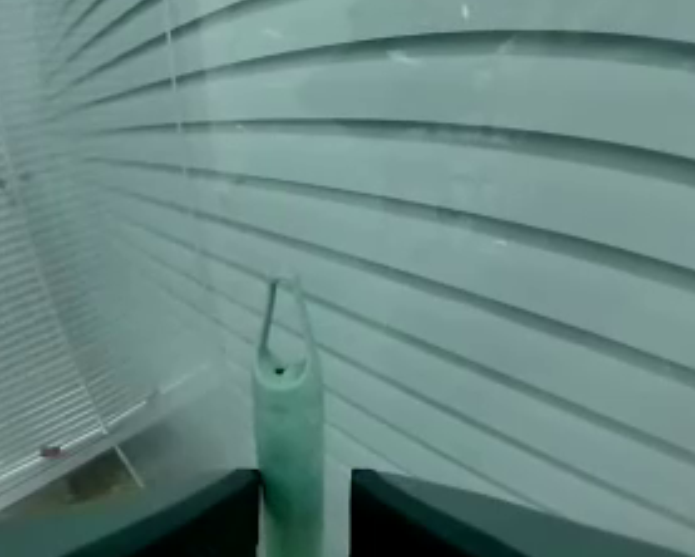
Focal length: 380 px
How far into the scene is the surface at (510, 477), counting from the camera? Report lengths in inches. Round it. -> 4in
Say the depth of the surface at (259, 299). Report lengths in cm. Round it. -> 17cm
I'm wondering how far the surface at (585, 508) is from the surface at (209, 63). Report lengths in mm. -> 208mm
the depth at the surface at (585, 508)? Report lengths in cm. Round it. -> 10cm
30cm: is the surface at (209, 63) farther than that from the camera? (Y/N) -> N
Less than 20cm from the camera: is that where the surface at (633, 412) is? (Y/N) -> Y
